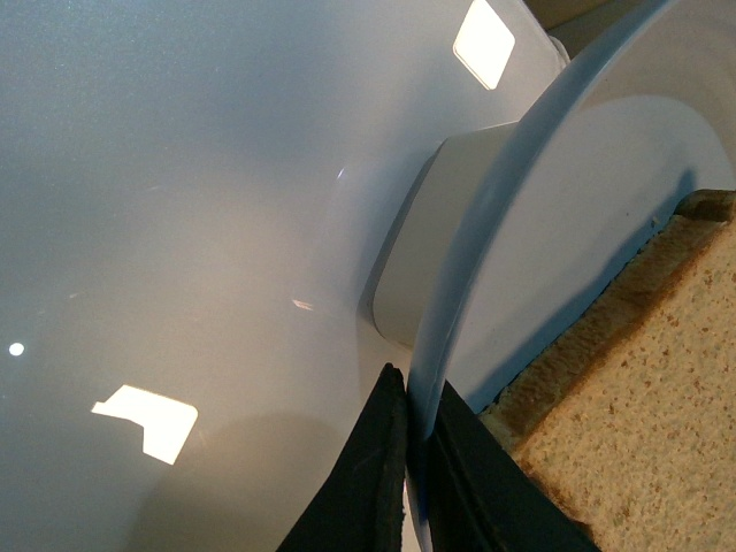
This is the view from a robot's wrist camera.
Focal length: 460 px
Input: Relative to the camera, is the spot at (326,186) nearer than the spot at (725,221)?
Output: no
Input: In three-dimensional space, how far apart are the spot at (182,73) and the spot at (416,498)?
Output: 36.9 centimetres
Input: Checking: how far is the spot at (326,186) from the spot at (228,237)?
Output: 10.3 centimetres
